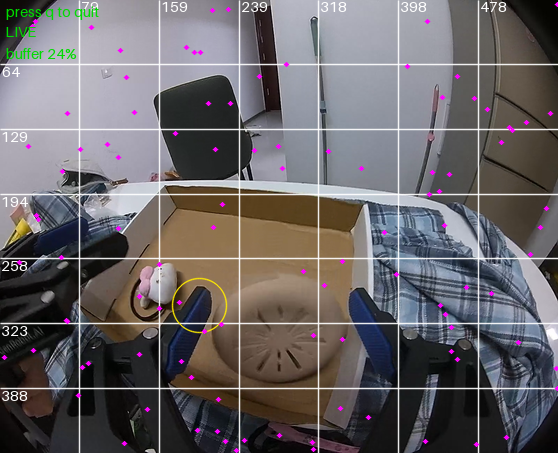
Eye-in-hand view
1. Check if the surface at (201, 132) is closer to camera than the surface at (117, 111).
yes
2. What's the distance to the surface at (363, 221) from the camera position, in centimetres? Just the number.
17.8
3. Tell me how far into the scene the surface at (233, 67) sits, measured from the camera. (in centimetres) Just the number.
237.1
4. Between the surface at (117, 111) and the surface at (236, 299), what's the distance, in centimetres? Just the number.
191.8
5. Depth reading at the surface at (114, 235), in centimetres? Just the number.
10.0
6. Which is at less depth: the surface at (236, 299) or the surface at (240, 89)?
surface at (236, 299)
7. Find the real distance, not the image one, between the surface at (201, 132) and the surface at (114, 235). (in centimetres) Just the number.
90.7
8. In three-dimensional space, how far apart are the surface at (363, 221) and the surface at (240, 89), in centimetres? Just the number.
342.1
